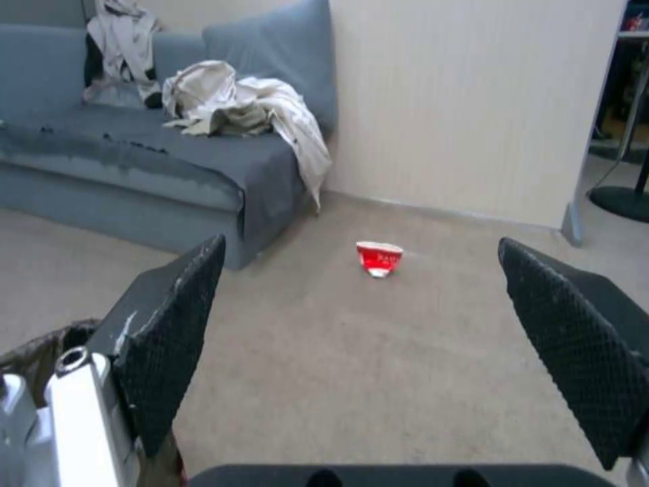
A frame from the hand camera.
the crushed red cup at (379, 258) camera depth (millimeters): 1127
